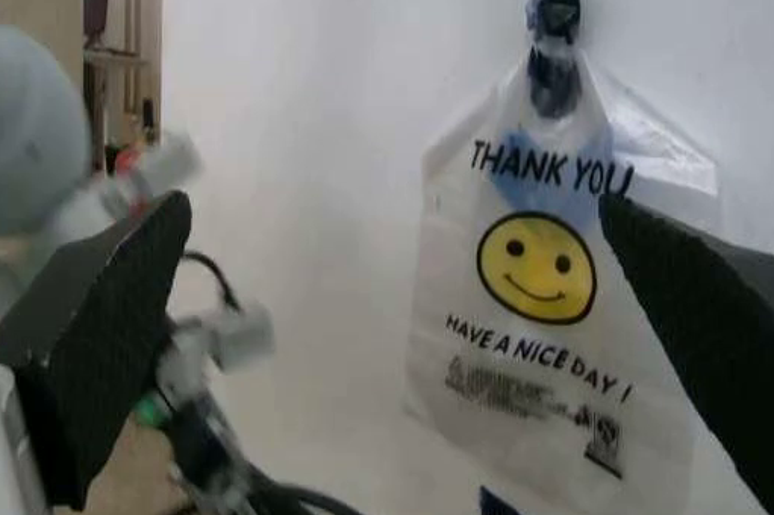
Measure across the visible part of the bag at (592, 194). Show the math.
True span: about 28.7 cm
Endpoints: (424, 181), (717, 204)
Apparent span = sqrt((717 - 424)^2 + (204 - 181)^2) = 294 px
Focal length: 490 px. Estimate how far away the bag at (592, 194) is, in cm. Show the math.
Depth = focal length * true span / apparent span = 490 * 28.7 / 294 = 47.8 cm
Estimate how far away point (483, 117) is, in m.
0.535
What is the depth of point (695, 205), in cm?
40.0
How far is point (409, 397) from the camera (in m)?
0.627
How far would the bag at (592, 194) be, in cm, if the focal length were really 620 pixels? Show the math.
Depth = focal length * true span / apparent span = 620 * 28.7 / 294 = 60.5 cm
